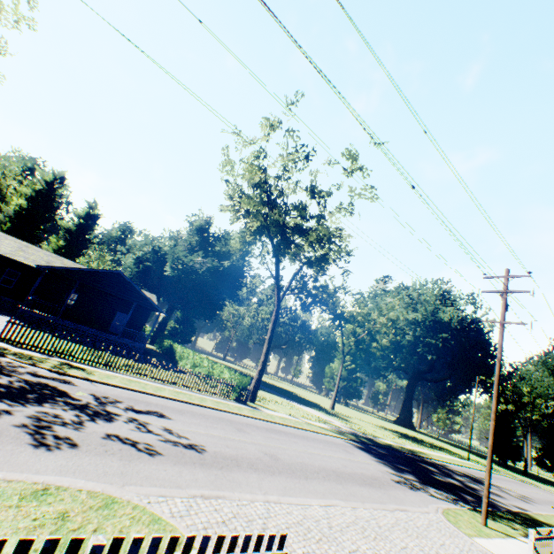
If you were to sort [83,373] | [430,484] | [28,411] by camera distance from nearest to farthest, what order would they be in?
[28,411]
[83,373]
[430,484]

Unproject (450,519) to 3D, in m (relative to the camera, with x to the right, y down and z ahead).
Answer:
(6.83, 9.50, 11.17)

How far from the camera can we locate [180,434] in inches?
396

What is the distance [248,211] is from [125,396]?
19.1m

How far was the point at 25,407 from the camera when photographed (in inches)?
313

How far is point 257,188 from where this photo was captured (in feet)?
79.2

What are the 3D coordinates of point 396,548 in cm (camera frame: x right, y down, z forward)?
(310, 701, 736)

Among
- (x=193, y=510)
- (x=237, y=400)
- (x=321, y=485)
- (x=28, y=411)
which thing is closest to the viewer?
(x=193, y=510)

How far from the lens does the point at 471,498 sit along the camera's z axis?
54.7ft

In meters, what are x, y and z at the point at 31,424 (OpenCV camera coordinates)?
(-6.18, 3.71, 7.16)

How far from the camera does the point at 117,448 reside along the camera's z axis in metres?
7.46

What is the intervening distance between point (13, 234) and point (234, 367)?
164 ft

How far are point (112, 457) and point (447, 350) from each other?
70.1 metres

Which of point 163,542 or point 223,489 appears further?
point 223,489

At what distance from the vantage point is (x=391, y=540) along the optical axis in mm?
7670

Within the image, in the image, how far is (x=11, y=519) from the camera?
4079 millimetres

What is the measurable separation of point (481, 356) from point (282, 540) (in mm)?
74403

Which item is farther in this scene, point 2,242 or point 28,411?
point 2,242

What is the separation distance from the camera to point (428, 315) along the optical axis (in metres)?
57.1

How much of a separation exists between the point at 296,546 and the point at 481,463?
55944 millimetres

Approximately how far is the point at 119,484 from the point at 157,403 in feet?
25.6

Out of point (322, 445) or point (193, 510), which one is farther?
point (322, 445)

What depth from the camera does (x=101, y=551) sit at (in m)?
2.62
